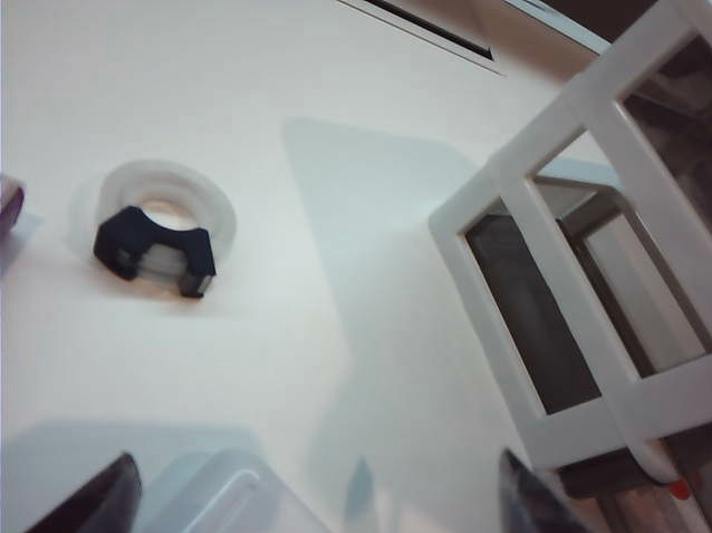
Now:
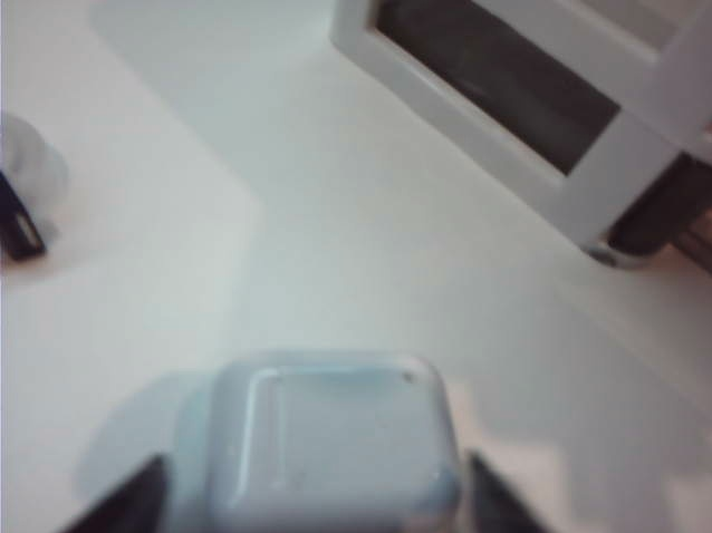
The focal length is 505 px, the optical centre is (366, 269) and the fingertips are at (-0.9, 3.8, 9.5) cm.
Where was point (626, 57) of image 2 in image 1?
[618, 369]
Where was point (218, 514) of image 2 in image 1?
out of view
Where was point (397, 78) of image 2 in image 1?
[463, 278]
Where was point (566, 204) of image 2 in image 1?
[538, 433]
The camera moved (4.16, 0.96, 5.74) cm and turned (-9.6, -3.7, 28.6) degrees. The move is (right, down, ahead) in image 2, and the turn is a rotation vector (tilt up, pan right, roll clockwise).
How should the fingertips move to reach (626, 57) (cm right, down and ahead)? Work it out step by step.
Same point in image 1: (618, 369)
Lens distortion: small
Without the rotation = (618, 369) rotated by (9.6, 3.7, -28.6) degrees = (657, 143)
Shift in y = 143 − 57 = 86 px
Pixels from centre = 143 − 269 = -126 px
Depth = (focal length × move down − pixels from centre × move ahead) / shift = (505 × 0.96 − (-126) × 5.74) / 86 = (484.8 − (-723.24)) / 86 = 1208.04 / 86 = 14.0 cm
Right of the camera = (x − centre x) × depth / focal length = (626 − 366) × 14.0 / 505 = 7.2 cm
Down from the camera = (y − centre y) × depth / focal length = (57 − 269) × 14.0 / 505 = -5.9 cm
Offset = (right, down, depth) − fingertips = (7.2, -5.9, 14.0) − (-0.9, 3.8, 9.5) = (8.1, -9.7, 4.5) cm
Between the fingers? no
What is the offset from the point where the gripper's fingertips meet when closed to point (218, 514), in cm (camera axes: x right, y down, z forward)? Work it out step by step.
Same point in image 1: out of view, so can't triangulate
Estimated depth ≈ 9.3 cm
Right of the camera = (x − centre x) × depth / focal length = (218 − 366) × 9.3 / 505 = -2.7 cm
Down from the camera = (y − centre y) × depth / focal length = (514 − 269) × 9.3 / 505 = 4.5 cm
Offset = (right, down, depth) − fingertips = (-2.7, 4.5, 9.3) − (-0.9, 3.8, 9.5) = (-1.8, 0.7, -0.2) cm
Between the fingers? yes
